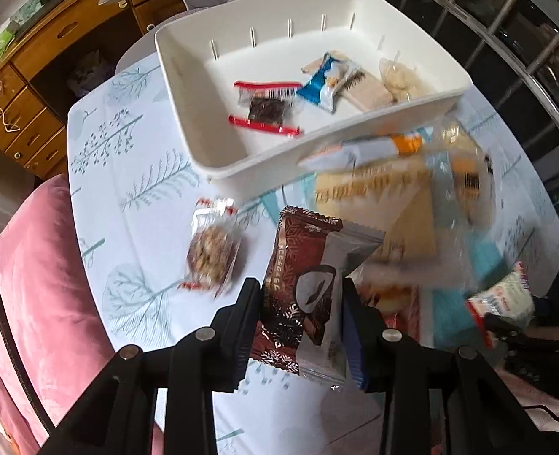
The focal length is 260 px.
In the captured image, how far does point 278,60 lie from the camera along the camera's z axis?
330 millimetres

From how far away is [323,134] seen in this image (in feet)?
0.636

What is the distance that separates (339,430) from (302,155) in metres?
0.288

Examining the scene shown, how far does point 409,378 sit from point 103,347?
1.809 ft

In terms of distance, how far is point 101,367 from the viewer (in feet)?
1.192

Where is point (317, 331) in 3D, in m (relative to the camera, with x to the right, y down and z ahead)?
(0.015, 0.043, 0.101)

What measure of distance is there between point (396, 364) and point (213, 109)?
330 mm

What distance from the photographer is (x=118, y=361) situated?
0.063 metres

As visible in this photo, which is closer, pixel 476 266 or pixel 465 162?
pixel 465 162

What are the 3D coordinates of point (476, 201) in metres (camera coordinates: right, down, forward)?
(0.197, -0.025, 0.206)

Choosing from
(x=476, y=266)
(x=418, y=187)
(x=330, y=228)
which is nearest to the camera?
(x=330, y=228)

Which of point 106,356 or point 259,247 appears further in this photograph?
point 106,356

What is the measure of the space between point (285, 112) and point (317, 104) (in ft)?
0.138

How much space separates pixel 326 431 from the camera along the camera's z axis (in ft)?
0.705

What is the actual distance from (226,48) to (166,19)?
2.643ft

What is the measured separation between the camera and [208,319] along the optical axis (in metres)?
0.247

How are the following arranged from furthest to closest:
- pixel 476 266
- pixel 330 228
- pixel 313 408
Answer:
1. pixel 476 266
2. pixel 313 408
3. pixel 330 228

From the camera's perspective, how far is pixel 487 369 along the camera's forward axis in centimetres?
5.0

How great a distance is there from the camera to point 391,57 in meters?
0.322

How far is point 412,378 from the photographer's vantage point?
0.055 metres

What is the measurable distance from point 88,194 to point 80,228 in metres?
0.048

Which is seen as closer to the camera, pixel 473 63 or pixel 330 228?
pixel 330 228

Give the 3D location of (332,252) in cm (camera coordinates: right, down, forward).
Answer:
(2.3, 1.1, 11.2)
